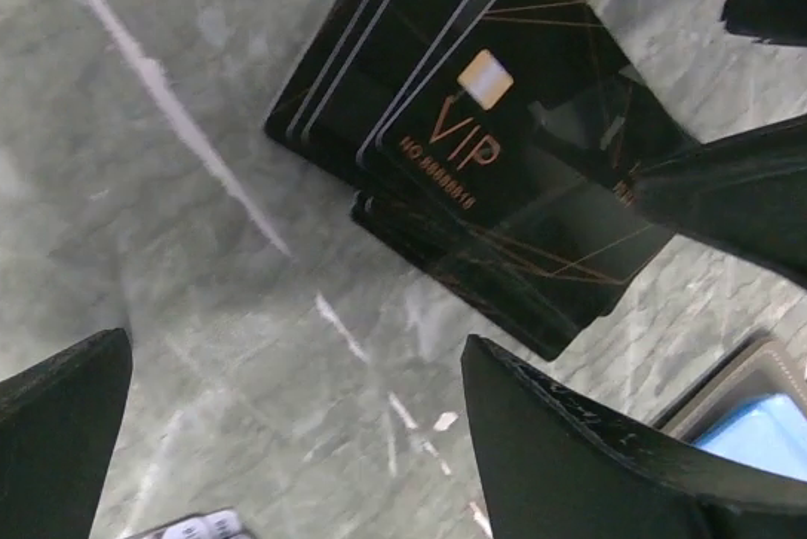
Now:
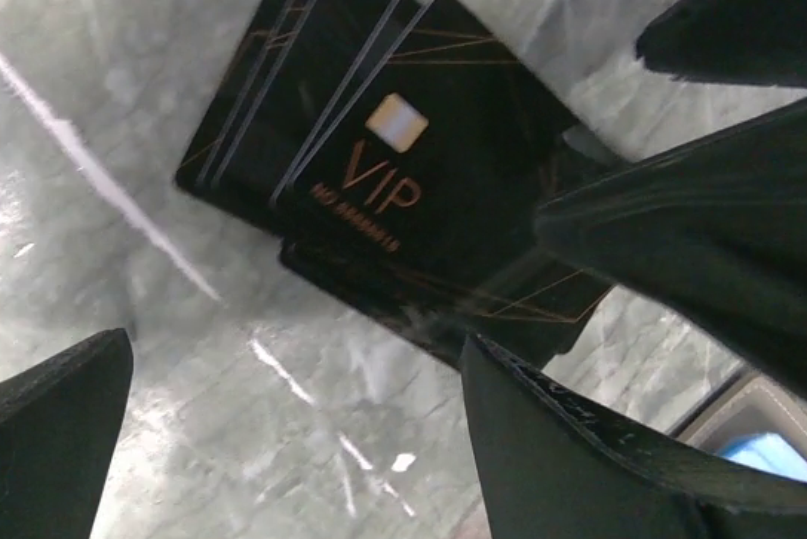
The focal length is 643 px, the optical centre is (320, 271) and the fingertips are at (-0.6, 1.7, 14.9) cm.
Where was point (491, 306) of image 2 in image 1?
[550, 266]
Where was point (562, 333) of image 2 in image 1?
[609, 294]
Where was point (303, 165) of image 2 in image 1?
[393, 118]
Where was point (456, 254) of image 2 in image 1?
[525, 213]
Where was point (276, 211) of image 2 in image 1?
[362, 164]
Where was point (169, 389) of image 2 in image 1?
[231, 345]
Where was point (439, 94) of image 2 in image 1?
[527, 53]
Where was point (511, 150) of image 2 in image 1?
[585, 113]
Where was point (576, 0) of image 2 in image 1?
out of view
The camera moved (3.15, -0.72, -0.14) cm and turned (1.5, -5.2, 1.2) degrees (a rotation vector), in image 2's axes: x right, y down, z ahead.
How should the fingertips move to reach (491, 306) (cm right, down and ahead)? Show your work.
Match in image 1: (550, 266)
Lens distortion: small
Corrected for the turn = (550, 266) rotated by (-1.5, 5.2, -1.2) degrees = (618, 277)
Parallax in x = 618 − 491 = 127 px
Pixels from centre = 618 − 320 = 298 px
Depth = (focal length × move right − pixels from centre × move ahead) ÷ parallax = (643 × 3.15 − 298 × (-0.14)) ÷ 127 = (2025.45 − (-41.72)) ÷ 127 = 2067.17 ÷ 127 = 16.3 cm
Right of the camera = (x − centre x) × depth ÷ focal length = (491 − 320) × 16.3 ÷ 643 = 4.3 cm
Down from the camera = (y − centre y) × depth ÷ focal length = (306 − 271) × 16.3 ÷ 643 = 0.9 cm
From the fingertips = (right, down, depth) − fingertips = (4.3, 0.9, 16.3) − (-0.6, 1.7, 14.9) = (4.9, -0.8, 1.4) cm
Between the fingers? no
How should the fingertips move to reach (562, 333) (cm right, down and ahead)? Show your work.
Match in image 1: (609, 294)
Lens distortion: small
Corrected for the turn = (609, 294) rotated by (-1.5, 5.2, -1.2) degrees = (683, 305)
Parallax in x = 683 − 562 = 121 px
Pixels from centre = 683 − 320 = 363 px
Depth = (focal length × move right − pixels from centre × move ahead) ÷ parallax = (643 × 3.15 − 363 × (-0.14)) ÷ 121 = (2025.45 − (-50.82)) ÷ 121 = 2076.27 ÷ 121 = 17.2 cm
Right of the camera = (x − centre x) × depth ÷ focal length = (562 − 320) × 17.2 ÷ 643 = 6.5 cm
Down from the camera = (y − centre y) × depth ÷ focal length = (333 − 271) × 17.2 ÷ 643 = 1.7 cm
From the fingertips = (right, down, depth) − fingertips = (6.5, 1.7, 17.2) − (-0.6, 1.7, 14.9) = (7.1, 0.0, 2.3) cm
Between the fingers? no
